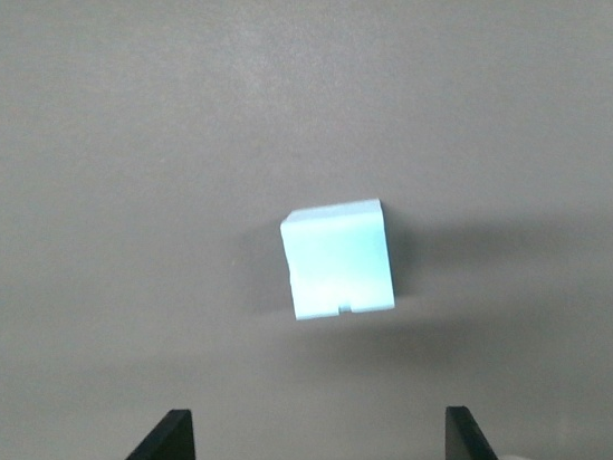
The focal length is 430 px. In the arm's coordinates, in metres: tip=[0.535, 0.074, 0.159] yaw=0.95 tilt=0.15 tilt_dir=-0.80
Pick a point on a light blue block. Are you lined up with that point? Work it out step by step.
Light blue block: at (336, 245)
Where the gripper would land: (340, 305)
Error right in the image ≈ 0.001 m
Error up in the image ≈ 0.056 m
Image right, in the arm's axes = (cos(yaw), sin(yaw)) = (cos(0.95), sin(0.95)) = (0.582, 0.813)
Image up, in the arm's axes = (-sin(yaw), cos(yaw)) = (-0.813, 0.582)
Move = error right × image right + error up × image up = 0.001 × (0.582, 0.813) + 0.056 × (-0.813, 0.582) = (-0.045, 0.033) m
Target = tip + move = (0.535, 0.074) + (-0.045, 0.033) = (0.490, 0.107) m
Distance to move = √((-0.045)² + 0.033²) = 0.056 m
Lined up (within 0.02 m)? 0.056 ≥ 0.02, so no
